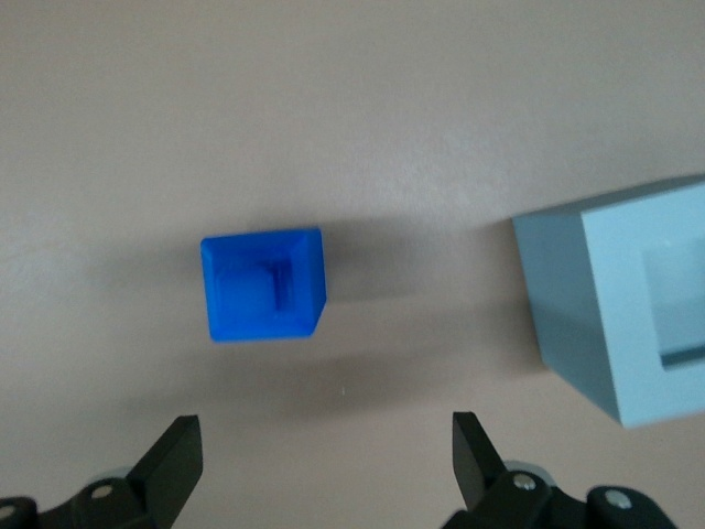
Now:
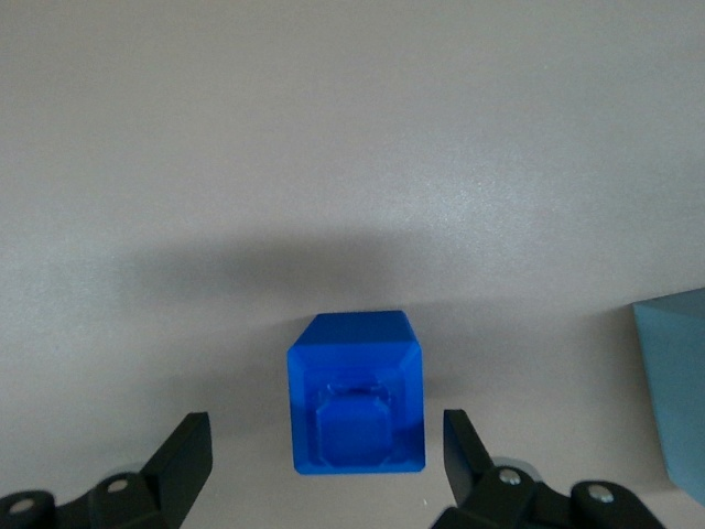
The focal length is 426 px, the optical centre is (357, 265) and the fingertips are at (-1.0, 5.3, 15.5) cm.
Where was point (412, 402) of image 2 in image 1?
[298, 275]
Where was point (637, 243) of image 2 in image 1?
[514, 164]
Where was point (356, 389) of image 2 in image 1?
[252, 265]
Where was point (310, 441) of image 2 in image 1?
[217, 306]
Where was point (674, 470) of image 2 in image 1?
[548, 357]
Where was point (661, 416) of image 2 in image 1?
[536, 310]
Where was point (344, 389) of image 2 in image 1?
[243, 266]
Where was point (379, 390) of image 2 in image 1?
[271, 267]
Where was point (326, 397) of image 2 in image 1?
[228, 270]
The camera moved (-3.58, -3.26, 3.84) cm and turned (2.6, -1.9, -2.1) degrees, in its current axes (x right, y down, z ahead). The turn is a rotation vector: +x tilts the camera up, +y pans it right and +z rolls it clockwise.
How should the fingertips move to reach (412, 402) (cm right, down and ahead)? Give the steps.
Same point in image 1: (298, 275)
Lens distortion: small
With the camera's turn undone = (298, 275) rotated by (-2.6, 1.9, 2.1) degrees = (312, 292)
Shift in y = 292 − 402 = -110 px
Pixels from centre = 292 − 265 = 27 px
Depth = (focal length × move down − pixels from centre × move ahead) ÷ shift = (426 × (-3.26) − 27 × 3.84) ÷ (-110) = (-1388.76 − 103.68) ÷ (-110) = -1492.44 ÷ (-110) = 13.6 cm
Right of the camera = (x − centre x) × depth ÷ focal length = (412 − 357) × 13.6 ÷ 426 = 1.8 cm
Down from the camera = (y − centre y) × depth ÷ focal length = (402 − 265) × 13.6 ÷ 426 = 4.4 cm
Offset = (right, down, depth) − fingertips = (1.8, 4.4, 13.6) − (-1.0, 5.3, 15.5) = (2.8, -0.9, -1.9) cm
Between the fingers? maybe
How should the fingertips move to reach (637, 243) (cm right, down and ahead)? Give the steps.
Same point in image 1: (514, 164)
Lens distortion: small
With the camera's turn undone = (514, 164) rotated by (-2.6, 1.9, 2.1) degrees = (532, 189)
Shift in x = 532 − 637 = -105 px
Pixels from centre = 532 − 357 = 175 px
Depth = (focal length × move right − pixels from centre × move ahead) ÷ shift = (426 × (-3.58) − 175 × 3.84) ÷ (-105) = (-1525.08 − 672) ÷ (-105) = -2197.08 ÷ (-105) = 20.9 cm
Right of the camera ≈ 13.9 cm
Down from the camera ≈ -1.1 cm
Offset = (right, down, depth) − fingertips = (13.9, -1.1, 20.9) − (-1.0, 5.3, 15.5) = (14.9, -6.4, 5.4) cm
Between the fingers? no
